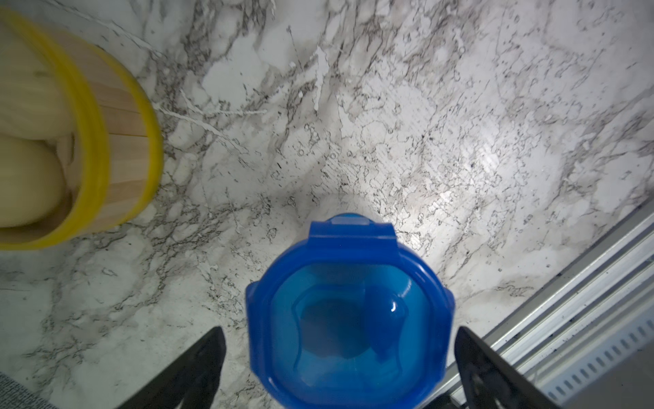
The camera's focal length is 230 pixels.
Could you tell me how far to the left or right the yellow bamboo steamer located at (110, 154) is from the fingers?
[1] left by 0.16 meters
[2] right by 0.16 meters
1
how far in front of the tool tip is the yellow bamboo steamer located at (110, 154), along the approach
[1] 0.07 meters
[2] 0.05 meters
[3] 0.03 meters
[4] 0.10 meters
4
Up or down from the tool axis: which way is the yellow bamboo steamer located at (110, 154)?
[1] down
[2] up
2
